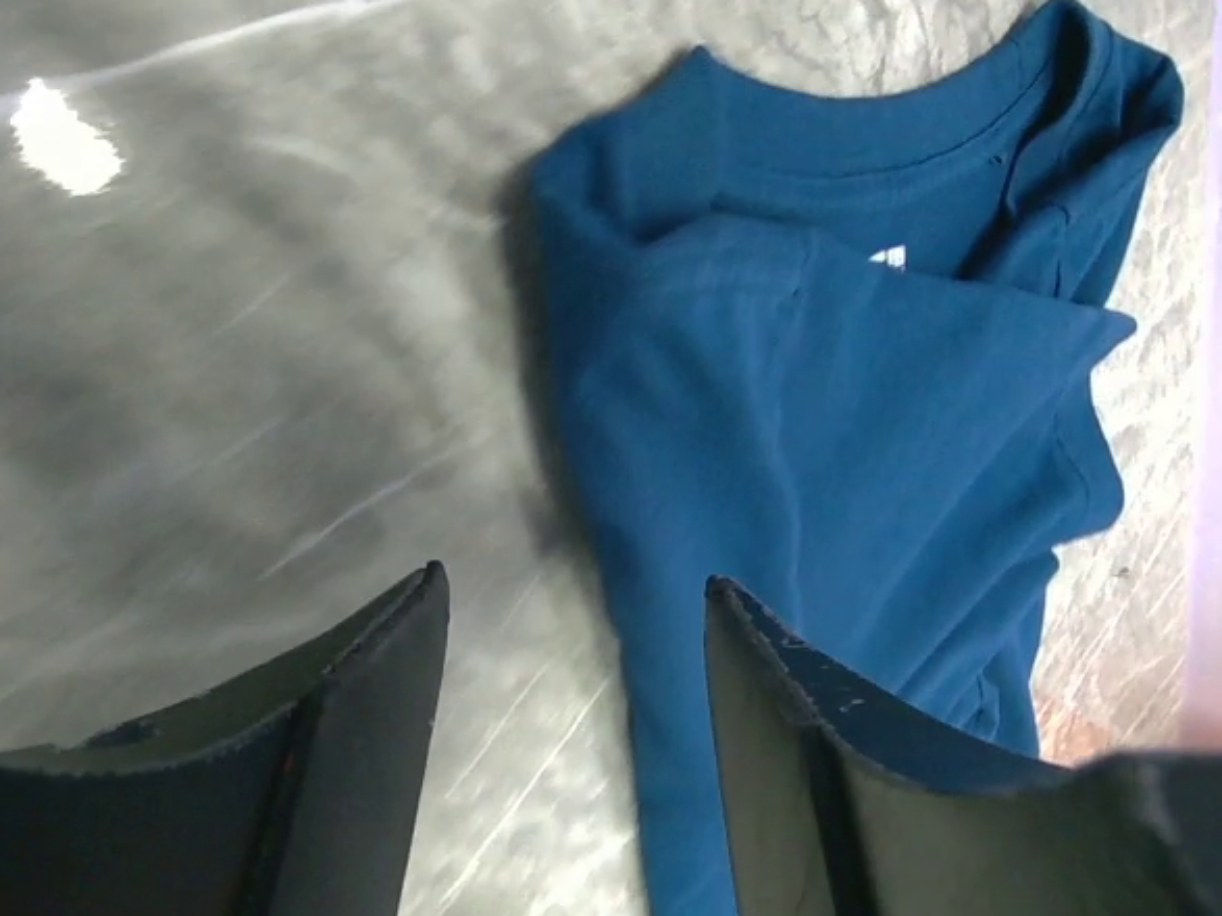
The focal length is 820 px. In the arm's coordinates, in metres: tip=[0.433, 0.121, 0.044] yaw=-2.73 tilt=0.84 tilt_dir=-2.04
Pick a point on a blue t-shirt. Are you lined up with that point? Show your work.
Blue t-shirt: at (833, 323)
Spot straight below the gripper: (487, 537)
Gap right in the picture ≈ 0.098 m
Gap up in the picture ≈ 0.036 m
Picture right, in the arm's axes = (cos(yaw), sin(yaw)) = (cos(-2.73), sin(-2.73)) = (-0.916, -0.400)
Picture up, in the arm's axes = (-sin(yaw), cos(yaw)) = (0.400, -0.916)
Move = gap right × picture right + gap up × picture up = 0.098 × (-0.916, -0.400) + 0.036 × (0.400, -0.916) = (-0.075, -0.072) m
New position = tip + move = (0.433, 0.121) + (-0.075, -0.072) = (0.358, 0.049) m
Length of the move = √((-0.075)² + (-0.072)²) = 0.104 m
Lined up (within 0.02 m)? 0.104 ≥ 0.02, so no
